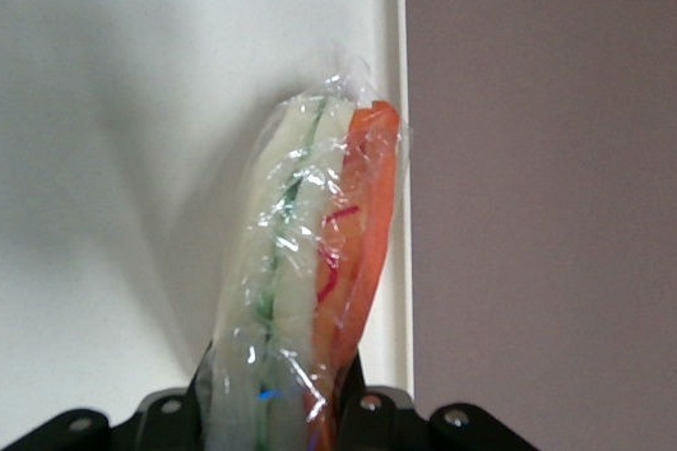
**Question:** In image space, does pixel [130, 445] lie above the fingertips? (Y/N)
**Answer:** N.

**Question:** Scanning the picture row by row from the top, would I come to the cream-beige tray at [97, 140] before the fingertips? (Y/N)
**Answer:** Y.

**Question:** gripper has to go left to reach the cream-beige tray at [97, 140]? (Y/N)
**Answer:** Y

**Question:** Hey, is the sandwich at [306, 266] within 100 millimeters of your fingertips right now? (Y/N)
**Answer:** Y

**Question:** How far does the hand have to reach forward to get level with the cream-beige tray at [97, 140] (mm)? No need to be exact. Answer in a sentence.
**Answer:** The along-axis distance from the fingertips to the cream-beige tray at [97, 140] works out to 42 millimeters.

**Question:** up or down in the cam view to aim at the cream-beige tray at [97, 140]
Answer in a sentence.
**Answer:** Going by the hand-eye camera, the hand must shift toward the cream-beige tray at [97, 140] up.

